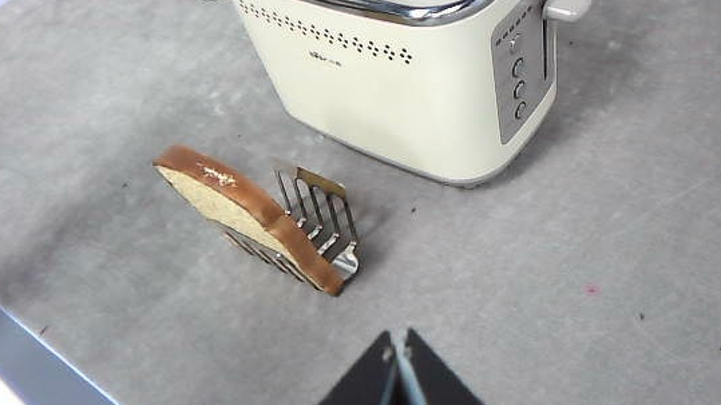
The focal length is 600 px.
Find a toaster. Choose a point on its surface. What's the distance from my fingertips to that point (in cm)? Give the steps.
Where the fingertips would meet: pixel (403, 373), depth: about 12.3 cm
Toaster: pixel (401, 30), depth: about 37.3 cm
Ahead = object depth - fingertip depth = 37.3 - 12.3 = 25.0 cm
Right of the fingertips: about 0.1 cm
Down from the fingertips: about -15.3 cm
Total distance = sqrt(ahead^2 + right^2 + down^2) = sqrt(25.0^2 + 0.1^2 + (-15.3)^2) = 29.3 cm
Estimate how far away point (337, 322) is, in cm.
45.9
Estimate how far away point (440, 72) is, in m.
0.391
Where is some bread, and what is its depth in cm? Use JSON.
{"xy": [217, 190], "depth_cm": 34.3}
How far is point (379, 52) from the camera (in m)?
0.402
